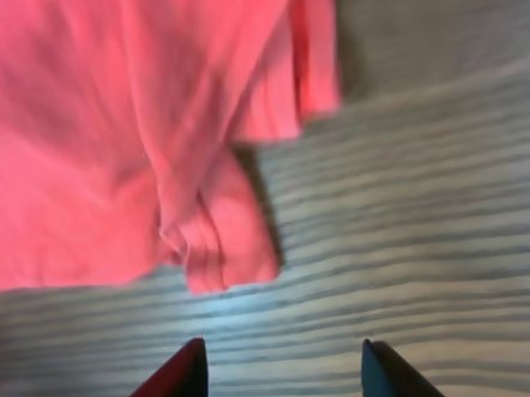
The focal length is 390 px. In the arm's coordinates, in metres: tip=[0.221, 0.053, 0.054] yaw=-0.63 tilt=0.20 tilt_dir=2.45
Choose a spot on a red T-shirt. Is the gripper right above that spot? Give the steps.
Red T-shirt: pixel (94, 143)
Where the gripper would land: (327, 237)
Error right in the picture ~ -0.088 m
Error up in the picture ~ 0.035 m
Picture right, in the arm's axes = (cos(yaw), sin(yaw)) = (cos(-0.63), sin(-0.63)) = (0.808, -0.589)
Picture up, in the arm's axes = (-sin(yaw), cos(yaw)) = (0.589, 0.808)
Move = error right * picture right + error up * picture up = -0.088 * (0.808, -0.589) + 0.035 * (0.589, 0.808) = (-0.050, 0.080) m
New position = tip + move = (0.221, 0.053) + (-0.050, 0.080) = (0.171, 0.133) m
Length of the move = sqrt((-0.050)**2 + 0.080**2) = 0.094 m
Lined up (within 0.02 m)? 0.094 >= 0.02, so no
